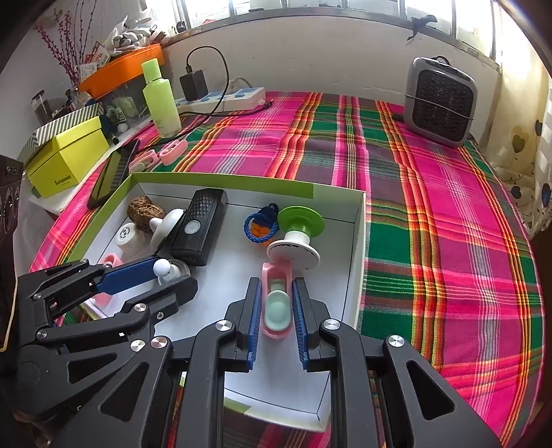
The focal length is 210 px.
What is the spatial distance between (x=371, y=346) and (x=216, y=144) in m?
0.29

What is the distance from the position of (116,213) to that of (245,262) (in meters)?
0.16

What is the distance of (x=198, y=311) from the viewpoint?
134mm

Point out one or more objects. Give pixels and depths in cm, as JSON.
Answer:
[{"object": "white-and-green spool", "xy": [298, 234], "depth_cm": 13.0}, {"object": "mint-green insert", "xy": [276, 303], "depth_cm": 10.6}]

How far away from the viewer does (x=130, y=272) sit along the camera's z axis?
11.9 centimetres

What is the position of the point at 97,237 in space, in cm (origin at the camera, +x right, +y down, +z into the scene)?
(-18.3, 0.6, 16.3)

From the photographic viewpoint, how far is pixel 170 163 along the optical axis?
10.07 inches

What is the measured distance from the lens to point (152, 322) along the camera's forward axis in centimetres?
8.9

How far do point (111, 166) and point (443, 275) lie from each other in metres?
0.47

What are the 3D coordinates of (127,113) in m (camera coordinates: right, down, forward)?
(-0.399, -0.322, 0.408)

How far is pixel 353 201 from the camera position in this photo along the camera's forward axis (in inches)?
5.73

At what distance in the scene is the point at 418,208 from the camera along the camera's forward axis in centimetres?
16.6

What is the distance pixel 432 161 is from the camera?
0.689ft

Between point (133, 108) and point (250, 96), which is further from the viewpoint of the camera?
point (133, 108)

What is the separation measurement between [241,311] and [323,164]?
0.18m

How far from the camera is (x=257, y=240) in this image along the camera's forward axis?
14.3 cm

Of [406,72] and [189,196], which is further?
[406,72]
